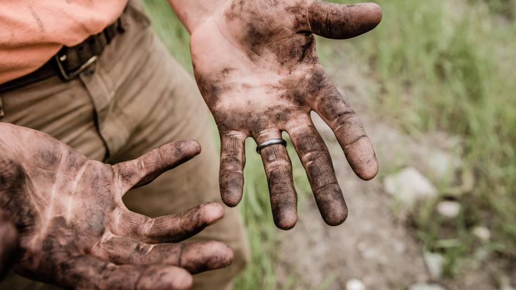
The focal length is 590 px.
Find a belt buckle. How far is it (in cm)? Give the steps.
Position in the image: (76, 71)
Edge pixels: (59, 69), (98, 57)
Span in the image = √((98 − 59)² + (69 − 57)²) = 41 px
True span ≈ 3.8 cm
Distance = focal length × true span ÷ span in the image = 590 × 3.8 ÷ 41 = 54.7 cm
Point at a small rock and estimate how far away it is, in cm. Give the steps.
Position in the image: (409, 186)
Edge pixels: (384, 182), (436, 191)
Span in the image = √((436 − 384)² + (191 − 182)²) = 53 px
True span ≈ 8.3 cm
Distance = focal length × true span ÷ span in the image = 590 × 8.3 ÷ 53 = 92.4 cm
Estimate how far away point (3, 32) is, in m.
0.488
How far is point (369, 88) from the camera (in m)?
1.103
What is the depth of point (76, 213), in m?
0.475
